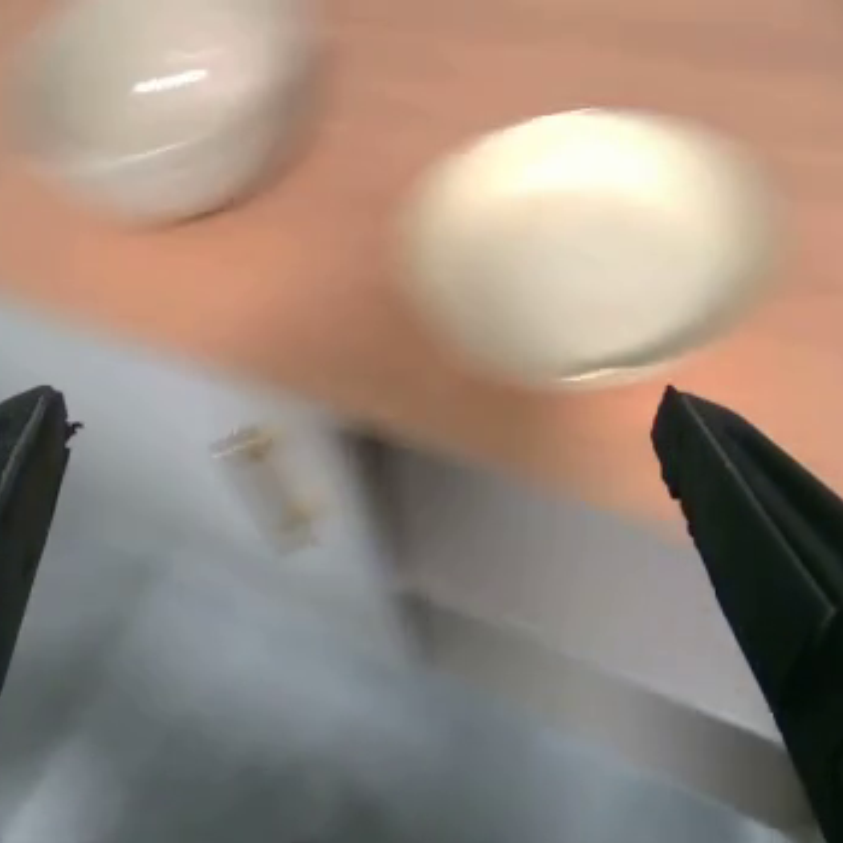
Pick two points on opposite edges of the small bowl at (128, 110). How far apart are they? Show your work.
Real span ~ 14.3 cm
Endpoints: (20, 110), (295, 110)
Span in pixels = 295 - 20 = 275 px
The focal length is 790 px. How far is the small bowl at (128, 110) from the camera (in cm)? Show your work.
Depth = focal length * real span / span in pixels = 790 * 14.3 / 275 = 41.1 cm
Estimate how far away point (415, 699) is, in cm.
100.6
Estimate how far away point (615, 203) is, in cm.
36.5
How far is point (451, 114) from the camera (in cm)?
42.4
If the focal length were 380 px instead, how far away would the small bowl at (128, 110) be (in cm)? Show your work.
Depth = focal length * real span / span in pixels = 380 * 14.3 / 275 = 19.8 cm
